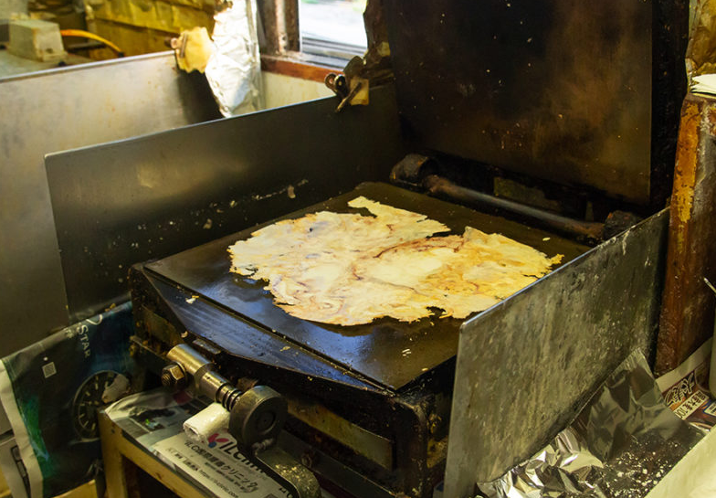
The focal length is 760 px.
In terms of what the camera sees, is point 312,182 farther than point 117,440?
Yes

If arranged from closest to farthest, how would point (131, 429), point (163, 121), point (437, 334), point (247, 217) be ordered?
point (437, 334) → point (131, 429) → point (247, 217) → point (163, 121)

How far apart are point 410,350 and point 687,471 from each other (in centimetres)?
41

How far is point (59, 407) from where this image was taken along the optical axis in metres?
1.40

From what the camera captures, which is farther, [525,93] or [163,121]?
[163,121]

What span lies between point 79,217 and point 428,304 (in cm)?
63

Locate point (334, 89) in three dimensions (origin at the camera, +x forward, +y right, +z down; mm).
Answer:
(1694, -52, -358)

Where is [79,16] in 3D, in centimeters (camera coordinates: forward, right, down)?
(311, -113, -95)

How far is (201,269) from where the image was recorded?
1368mm

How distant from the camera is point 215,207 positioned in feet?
5.09

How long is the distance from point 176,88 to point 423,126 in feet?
3.16

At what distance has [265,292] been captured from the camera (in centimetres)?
128

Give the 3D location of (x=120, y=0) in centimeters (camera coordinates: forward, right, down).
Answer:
(285, -89, -93)

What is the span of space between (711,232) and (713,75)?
0.27 meters

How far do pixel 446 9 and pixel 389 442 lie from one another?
2.99 feet

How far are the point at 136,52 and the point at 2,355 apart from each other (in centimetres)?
131

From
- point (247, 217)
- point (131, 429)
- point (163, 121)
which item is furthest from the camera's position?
point (163, 121)

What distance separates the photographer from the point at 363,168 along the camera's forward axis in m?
1.80

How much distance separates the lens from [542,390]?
3.49 ft

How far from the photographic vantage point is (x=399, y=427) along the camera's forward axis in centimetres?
99

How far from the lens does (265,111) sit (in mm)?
1595

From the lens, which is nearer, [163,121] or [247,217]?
[247,217]

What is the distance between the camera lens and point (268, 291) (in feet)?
4.21
